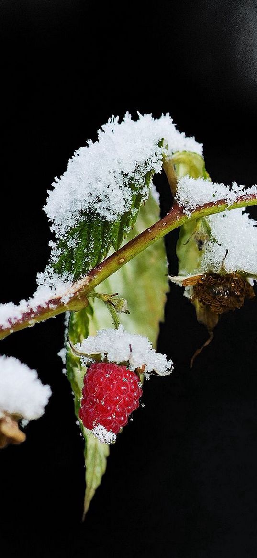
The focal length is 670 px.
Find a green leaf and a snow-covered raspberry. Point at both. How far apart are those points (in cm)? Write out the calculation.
Green leaf: at (139, 320), depth ≈ 19.8 cm
Snow-covered raspberry: at (109, 396), depth ≈ 15.1 cm
Difference across the image ≈ 1.6 cm
Depth difference = 19.8 - 15.1 = 4.7 cm
Distance = √(difference across the image² + depth difference²) = √(1.6² + 4.7²) = 5.0 cm
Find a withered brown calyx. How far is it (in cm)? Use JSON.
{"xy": [217, 298], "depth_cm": 17.9}
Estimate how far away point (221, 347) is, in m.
0.23
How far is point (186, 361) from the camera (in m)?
0.23
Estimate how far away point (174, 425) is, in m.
0.24
